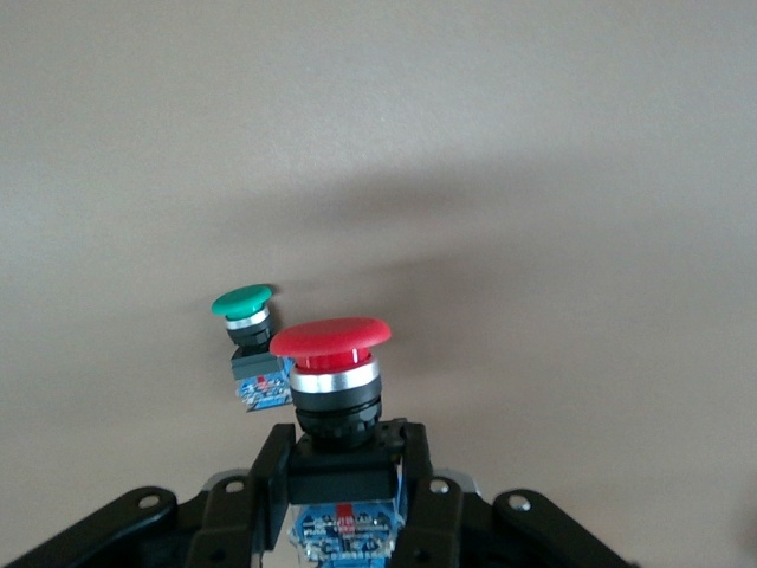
1. If the small red cap at 324,346 is ranked as less distant from the camera than the green button at 243,302, is that ranking correct or wrong?
correct
2. Does the green button at 243,302 fall short of being as close to the camera as the small red cap at 324,346?
yes
